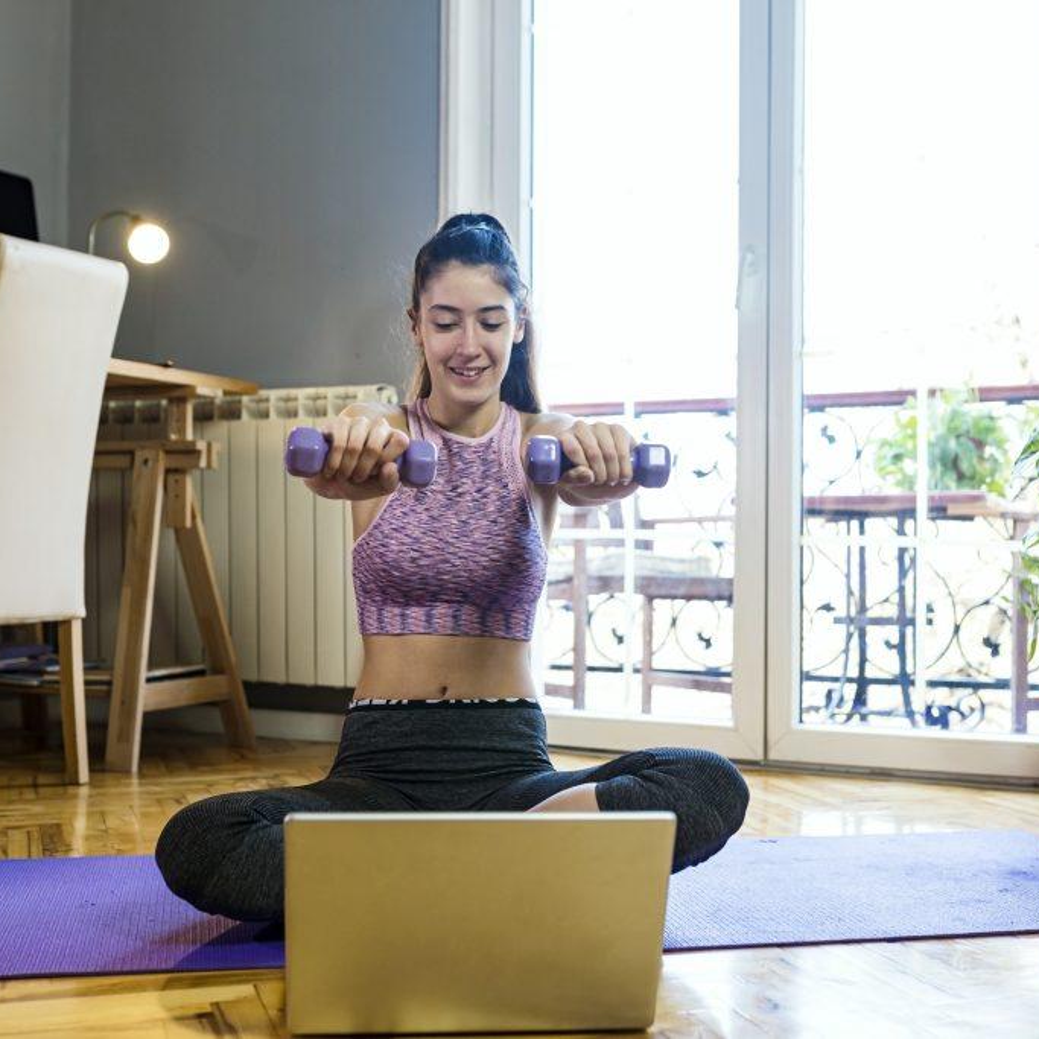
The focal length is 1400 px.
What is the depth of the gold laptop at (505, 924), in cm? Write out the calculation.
Endpoints: (284, 922), (666, 922)
Real span: about 31.4 cm
Span in pixels = 666 - 284 = 382 px
Depth = focal length * real span / span in pixels = 1400 * 31.4 / 382 = 115.1 cm
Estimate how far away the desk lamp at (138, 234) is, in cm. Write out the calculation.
Endpoints: (89, 227), (171, 246)
Real span: about 18.9 cm
Span in pixels = sqrt((171 - 89)^2 + (246 - 227)^2) = 84 px
Depth = focal length * real span / span in pixels = 1400 * 18.9 / 84 = 315.0 cm
